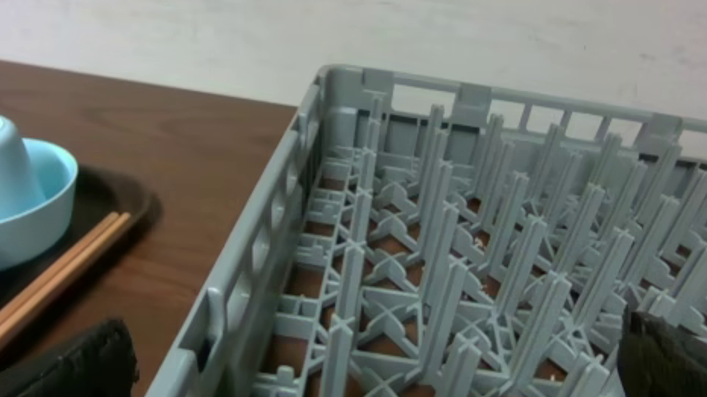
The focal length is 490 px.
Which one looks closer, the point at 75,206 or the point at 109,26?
the point at 75,206

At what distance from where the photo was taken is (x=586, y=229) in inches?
13.97

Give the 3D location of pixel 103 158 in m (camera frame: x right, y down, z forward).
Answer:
(-0.235, -0.038, 0.468)

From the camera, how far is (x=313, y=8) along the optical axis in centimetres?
55.4

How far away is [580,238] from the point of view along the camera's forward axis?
0.36 metres

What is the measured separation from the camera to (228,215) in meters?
0.41

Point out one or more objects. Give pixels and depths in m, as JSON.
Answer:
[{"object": "rack wall", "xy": [249, 303], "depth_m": 0.247}, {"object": "bowl", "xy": [9, 244], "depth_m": 0.312}]

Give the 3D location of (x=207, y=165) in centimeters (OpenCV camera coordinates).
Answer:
(-14.0, -3.2, 47.6)

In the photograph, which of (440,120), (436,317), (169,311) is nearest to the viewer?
(436,317)

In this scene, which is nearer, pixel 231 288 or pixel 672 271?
pixel 231 288

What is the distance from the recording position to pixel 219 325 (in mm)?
206

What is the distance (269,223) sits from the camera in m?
0.28

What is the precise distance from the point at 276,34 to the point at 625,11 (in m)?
0.39

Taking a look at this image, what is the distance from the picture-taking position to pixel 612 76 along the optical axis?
0.54 meters

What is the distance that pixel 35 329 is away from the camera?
0.975 feet

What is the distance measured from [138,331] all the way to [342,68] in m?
0.28

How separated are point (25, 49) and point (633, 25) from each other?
733mm

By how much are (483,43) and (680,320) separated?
1.125ft
